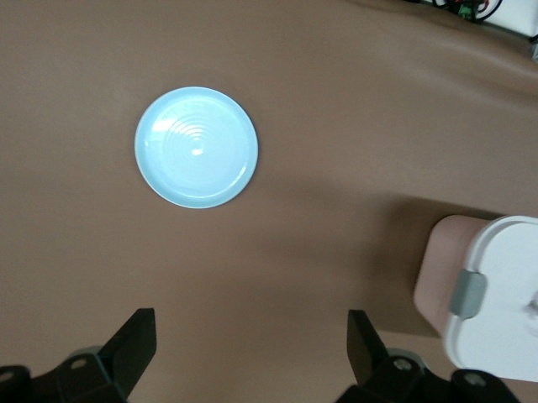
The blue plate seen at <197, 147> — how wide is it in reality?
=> I'd estimate 0.188 m.
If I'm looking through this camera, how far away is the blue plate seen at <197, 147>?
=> About 0.513 m from the camera.
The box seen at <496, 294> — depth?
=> That's 0.444 m.
